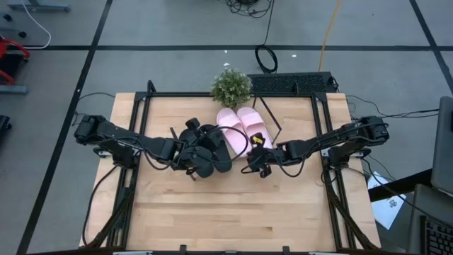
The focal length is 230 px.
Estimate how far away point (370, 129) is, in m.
0.68
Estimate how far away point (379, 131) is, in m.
0.66
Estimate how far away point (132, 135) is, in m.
0.66
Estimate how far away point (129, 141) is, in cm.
65.3
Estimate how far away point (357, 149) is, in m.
0.79
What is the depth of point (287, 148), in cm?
78.4
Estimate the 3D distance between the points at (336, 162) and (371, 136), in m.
0.24
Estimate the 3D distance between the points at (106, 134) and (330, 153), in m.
0.82
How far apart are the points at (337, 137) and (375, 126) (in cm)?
11.1
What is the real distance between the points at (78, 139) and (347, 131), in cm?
80.0
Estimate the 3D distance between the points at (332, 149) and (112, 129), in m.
0.80
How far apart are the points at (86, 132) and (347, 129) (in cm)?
77.7
